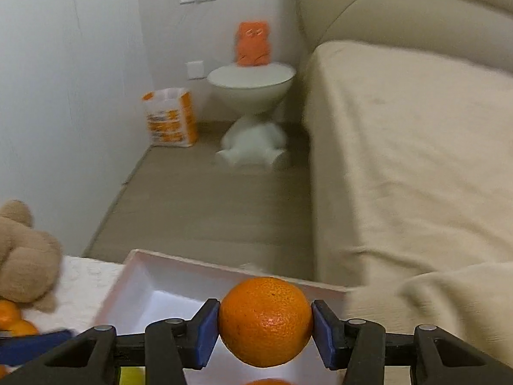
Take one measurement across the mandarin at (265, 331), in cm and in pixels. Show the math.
Physical span ≈ 3.8 cm
Edges: (261, 276), (269, 367)
Span in pixels = √((269 - 261)² + (367 - 276)²) = 91 px
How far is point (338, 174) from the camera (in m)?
0.54
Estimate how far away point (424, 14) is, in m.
0.89
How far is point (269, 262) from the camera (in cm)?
104.5
